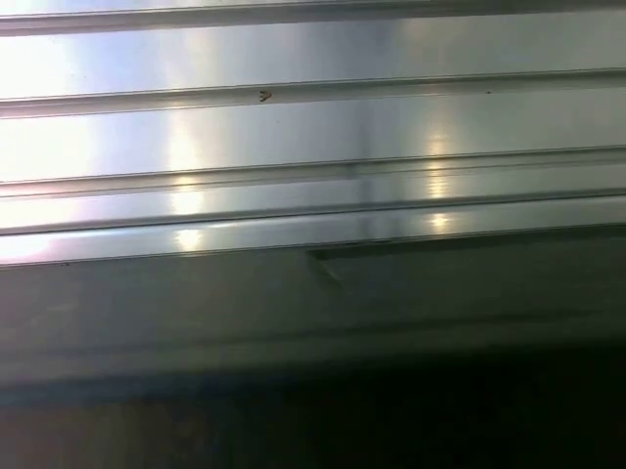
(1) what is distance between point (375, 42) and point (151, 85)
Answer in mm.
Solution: 114
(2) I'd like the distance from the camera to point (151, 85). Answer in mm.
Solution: 191
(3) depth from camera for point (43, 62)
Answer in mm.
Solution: 188
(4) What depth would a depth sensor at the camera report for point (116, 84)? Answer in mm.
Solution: 191
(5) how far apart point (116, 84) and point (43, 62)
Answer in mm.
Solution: 36
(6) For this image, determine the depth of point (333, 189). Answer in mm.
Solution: 210
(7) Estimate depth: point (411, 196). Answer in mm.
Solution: 211
